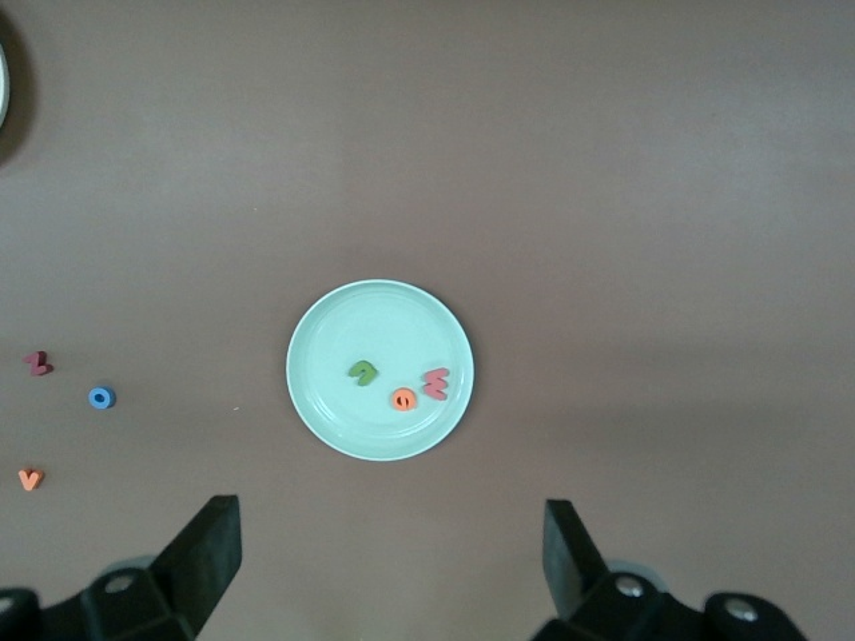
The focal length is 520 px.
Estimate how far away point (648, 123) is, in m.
0.518
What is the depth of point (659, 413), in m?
0.570
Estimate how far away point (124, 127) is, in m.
0.532
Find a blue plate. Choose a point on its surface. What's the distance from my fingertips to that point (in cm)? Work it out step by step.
Where the fingertips would meet: at (396, 510), depth ≈ 16.4 cm
Blue plate: at (372, 341), depth ≈ 56.1 cm
Ahead = object depth − fingertip depth = 56.1 − 16.4 = 39.7 cm
Right of the fingertips ≈ -5.3 cm
Down from the fingertips ≈ -4.0 cm
Total distance = √(ahead² + right² + down²) = √(39.7² + (-5.3)² + (-4.0)²) = 40.3 cm
